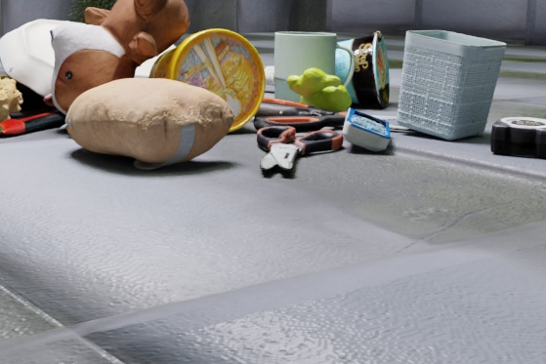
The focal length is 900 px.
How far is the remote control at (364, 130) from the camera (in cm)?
96.5
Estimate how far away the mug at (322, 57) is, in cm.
123.7
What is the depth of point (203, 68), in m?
1.00
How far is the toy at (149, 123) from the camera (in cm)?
88.8
